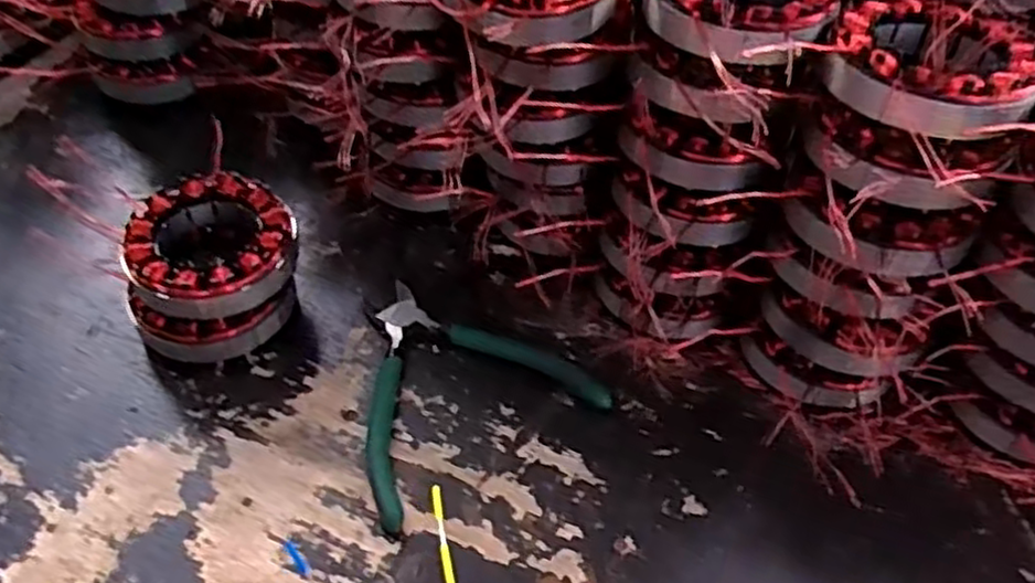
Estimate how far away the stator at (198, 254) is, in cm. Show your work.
Edges: (120, 245), (298, 245)
Physical size across the view ≈ 9.7 cm
Size in pixels = 298 − 120 = 178 px
Focal length ≈ 790 px
Distance from the camera = focal length × physical size / size in pixels = 790 × 9.7 / 178 = 43.1 cm
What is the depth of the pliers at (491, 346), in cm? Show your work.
Edges: (398, 279), (396, 538)
Physical size across the view ≈ 14.3 cm
Size in pixels = √((398 − 396)² + (538 − 279)²) = 259 px
Distance from the camera = focal length × physical size / size in pixels = 790 × 14.3 / 259 = 43.6 cm
